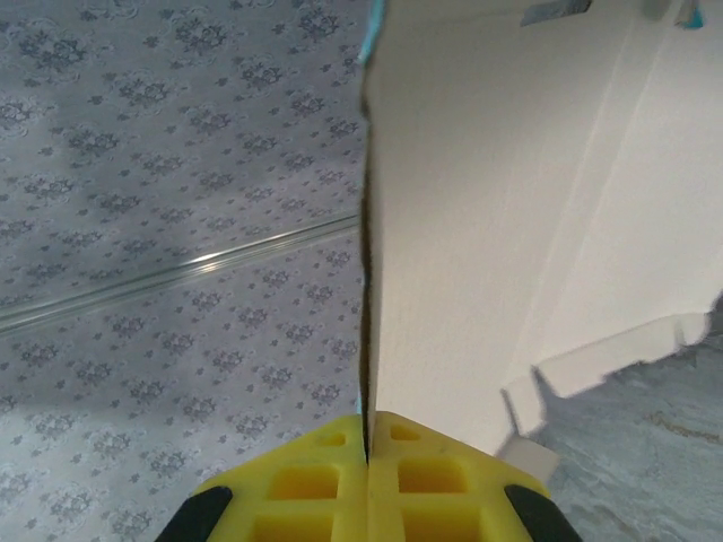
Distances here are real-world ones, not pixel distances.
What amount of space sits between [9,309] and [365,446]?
81.8 cm

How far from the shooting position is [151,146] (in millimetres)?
534

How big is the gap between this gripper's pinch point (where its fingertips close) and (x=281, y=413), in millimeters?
671

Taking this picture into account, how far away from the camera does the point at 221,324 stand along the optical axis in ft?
2.514

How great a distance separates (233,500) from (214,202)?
2.202ft

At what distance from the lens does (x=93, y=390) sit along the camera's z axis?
2.220 feet

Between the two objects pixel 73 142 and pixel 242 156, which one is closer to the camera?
pixel 73 142

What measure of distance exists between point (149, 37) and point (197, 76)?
6.4 cm

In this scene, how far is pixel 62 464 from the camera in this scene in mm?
626

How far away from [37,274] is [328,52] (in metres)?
0.527

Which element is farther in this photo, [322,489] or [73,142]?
[73,142]

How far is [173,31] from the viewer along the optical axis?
424 mm

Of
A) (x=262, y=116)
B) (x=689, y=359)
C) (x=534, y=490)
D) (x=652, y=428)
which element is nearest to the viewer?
(x=534, y=490)

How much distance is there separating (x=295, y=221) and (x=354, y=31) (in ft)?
1.304

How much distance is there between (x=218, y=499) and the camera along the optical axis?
0.061 meters

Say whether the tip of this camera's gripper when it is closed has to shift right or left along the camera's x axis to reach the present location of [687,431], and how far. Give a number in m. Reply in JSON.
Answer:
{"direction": "right", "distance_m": 0.312}

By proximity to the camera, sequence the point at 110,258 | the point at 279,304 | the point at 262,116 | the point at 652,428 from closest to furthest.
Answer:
the point at 652,428
the point at 262,116
the point at 110,258
the point at 279,304

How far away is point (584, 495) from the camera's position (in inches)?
22.84

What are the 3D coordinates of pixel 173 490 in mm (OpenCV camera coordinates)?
(-277, 321, 639)

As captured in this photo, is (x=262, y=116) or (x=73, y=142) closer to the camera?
(x=73, y=142)

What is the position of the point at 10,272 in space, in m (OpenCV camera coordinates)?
(-0.497, 0.002, 0.615)

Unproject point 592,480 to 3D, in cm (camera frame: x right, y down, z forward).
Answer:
(29.3, 26.8, 55.9)

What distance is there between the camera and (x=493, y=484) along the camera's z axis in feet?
0.208

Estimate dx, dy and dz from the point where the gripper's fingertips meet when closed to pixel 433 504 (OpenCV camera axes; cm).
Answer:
(0.9, -0.3, -3.3)

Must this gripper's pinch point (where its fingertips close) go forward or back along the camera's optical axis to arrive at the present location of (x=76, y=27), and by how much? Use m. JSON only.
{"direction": "forward", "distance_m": 0.291}

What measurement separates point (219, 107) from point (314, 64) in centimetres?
12.6

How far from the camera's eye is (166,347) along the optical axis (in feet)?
2.390
